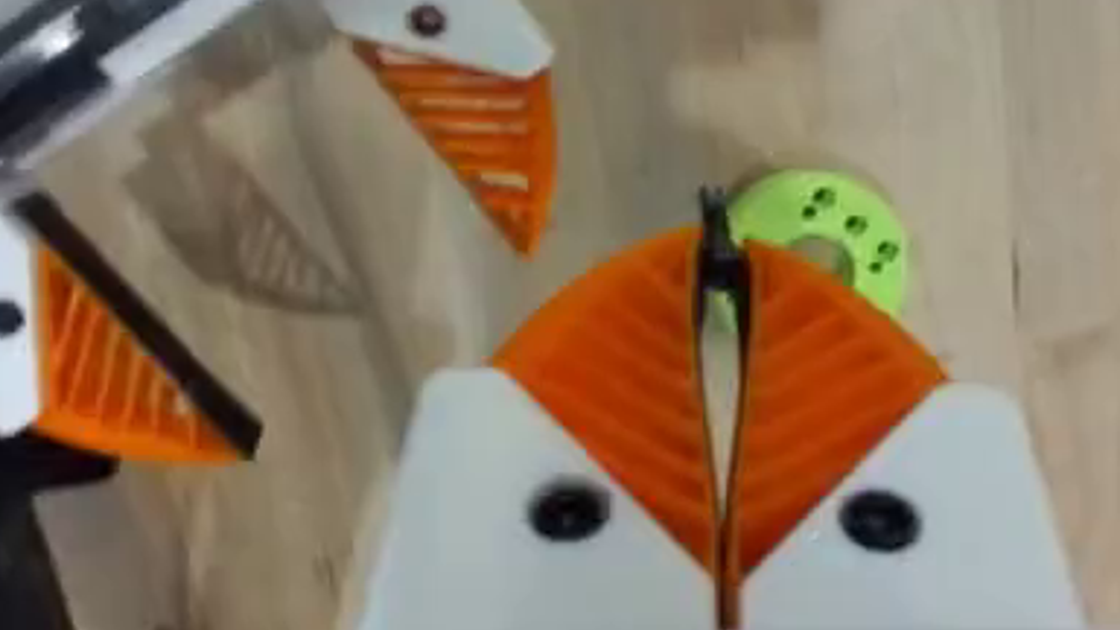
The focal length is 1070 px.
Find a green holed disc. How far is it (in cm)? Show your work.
Pixel: (812, 211)
Edges: (749, 186), (908, 266)
Apparent size = √((908 - 749)² + (266 - 186)²) = 178 px
Physical size ≈ 7.9 cm
Depth = focal length × physical size / apparent size = 1070 × 7.9 / 178 = 47.5 cm
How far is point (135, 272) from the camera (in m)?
0.445
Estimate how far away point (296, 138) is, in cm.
44.2
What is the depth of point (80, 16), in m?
0.236
